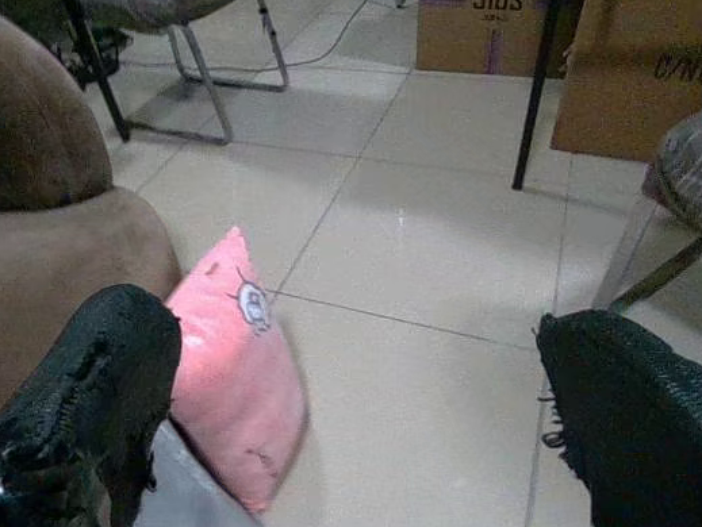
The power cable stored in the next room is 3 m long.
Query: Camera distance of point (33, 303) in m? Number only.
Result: 0.628
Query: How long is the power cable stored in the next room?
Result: 3 m
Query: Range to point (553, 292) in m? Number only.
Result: 1.111
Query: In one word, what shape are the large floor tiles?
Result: Square
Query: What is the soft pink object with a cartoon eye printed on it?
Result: It looks like a small pillow or cushion.
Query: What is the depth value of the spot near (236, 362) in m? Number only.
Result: 0.669
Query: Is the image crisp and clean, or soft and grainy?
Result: Soft and grainy
